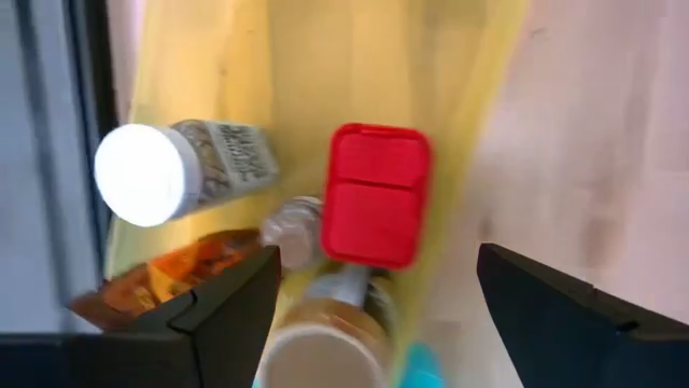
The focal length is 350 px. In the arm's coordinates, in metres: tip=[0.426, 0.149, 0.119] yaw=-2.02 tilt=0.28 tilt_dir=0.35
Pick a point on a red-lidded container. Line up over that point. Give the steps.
Red-lidded container: pixel (377, 194)
Where the gripper would land: (392, 223)
Offset right in the image ≈ -0.006 m
Offset up in the image ≈ 0.013 m
Image right, in the arm's axes = (cos(yaw), sin(yaw)) = (cos(-2.02), sin(-2.02)) = (-0.434, -0.901)
Image up, in the arm's axes = (-sin(yaw), cos(yaw)) = (0.901, -0.434)
Move = offset right · image right + offset up · image up = -0.006 · (-0.434, -0.901) + 0.013 · (0.901, -0.434) = (0.014, 0.000) m
Target = tip + move = (0.426, 0.149) + (0.014, 0.000) = (0.440, 0.149) m
Distance to move = √(0.014² + 0.000²) = 0.014 m
Lined up already (within 0.02 m)? 0.014 < 0.02, so yes
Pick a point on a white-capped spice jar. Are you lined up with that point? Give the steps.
White-capped spice jar: pixel (163, 174)
Where the gripper would land: (392, 223)
Offset right in the image ≈ -0.094 m
Offset up in the image ≈ 0.024 m
Image right, in the arm's axes = (cos(yaw), sin(yaw)) = (cos(-2.02), sin(-2.02)) = (-0.434, -0.901)
Image up, in the arm's axes = (-sin(yaw), cos(yaw)) = (0.901, -0.434)
Move = offset right · image right + offset up · image up = -0.094 · (-0.434, -0.901) + 0.024 · (0.901, -0.434) = (0.062, 0.074) m
Target = tip + move = (0.426, 0.149) + (0.062, 0.074) = (0.488, 0.223) m
Distance to move = √(0.062² + 0.074²) = 0.097 m
Lined up (within 0.02 m)? 0.097 ≥ 0.02, so no
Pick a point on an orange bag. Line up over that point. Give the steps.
Orange bag: pixel (163, 274)
Where the gripper would land: (392, 223)
Offset right in the image ≈ -0.122 m
Offset up in the image ≈ -0.033 m
Image right, in the arm's axes = (cos(yaw), sin(yaw)) = (cos(-2.02), sin(-2.02)) = (-0.434, -0.901)
Image up, in the arm's axes = (-sin(yaw), cos(yaw)) = (0.901, -0.434)
Move = offset right · image right + offset up · image up = -0.122 · (-0.434, -0.901) + (-0.033) · (0.901, -0.434) = (0.023, 0.124) m
Target = tip + move = (0.426, 0.149) + (0.023, 0.124) = (0.449, 0.273) m
Distance to move = √(0.023² + 0.124²) = 0.126 m
Lined up already (within 0.02 m)? 0.126 ≥ 0.02, so no
